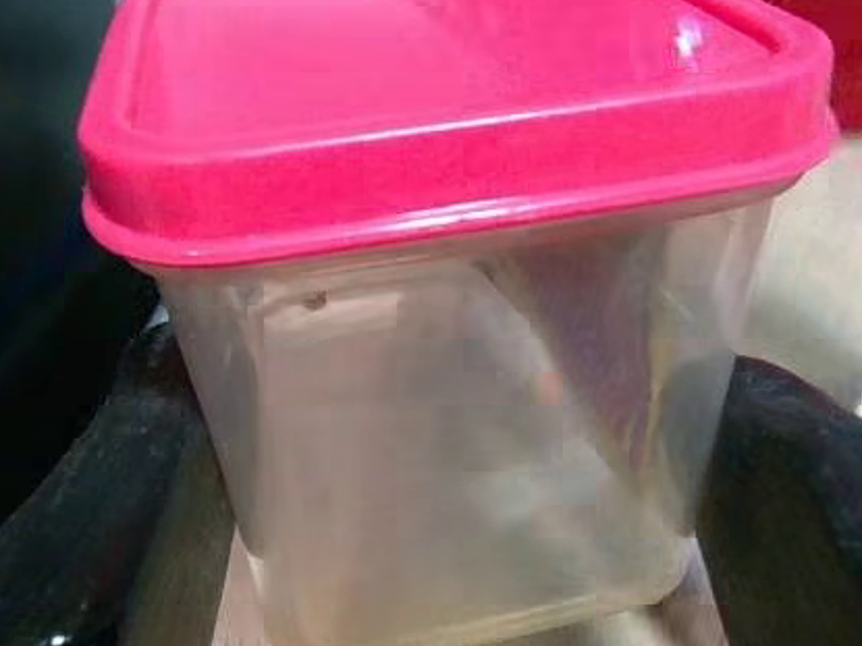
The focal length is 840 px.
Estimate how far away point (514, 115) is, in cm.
6.2
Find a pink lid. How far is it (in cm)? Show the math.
Pixel: (449, 67)
Endpoints: (81, 117), (811, 26)
Apparent size = √((811 - 81)² + (117 - 26)²) = 736 px
Actual size ≈ 6.2 cm
Depth = focal length · actual size / apparent size = 840 · 6.2 / 736 = 7.1 cm
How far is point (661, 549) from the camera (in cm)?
9.6
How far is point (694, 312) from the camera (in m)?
0.074
